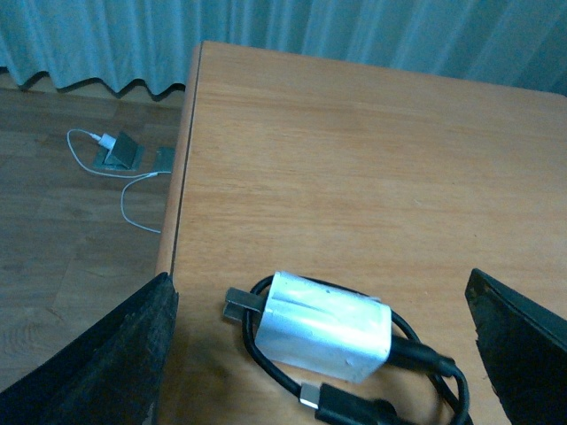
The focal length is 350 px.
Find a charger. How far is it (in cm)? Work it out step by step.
Position in the image: (322, 327)
Edge pixels: (308, 406), (390, 308)
Span in pixels = √((390 - 308)² + (406 - 308)²) = 128 px
Actual span ≈ 4.7 cm
Depth = focal length · actual span / span in pixels = 350 · 4.7 / 128 = 12.9 cm
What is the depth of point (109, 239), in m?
0.832
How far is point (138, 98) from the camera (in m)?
1.291
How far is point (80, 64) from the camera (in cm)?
118.1
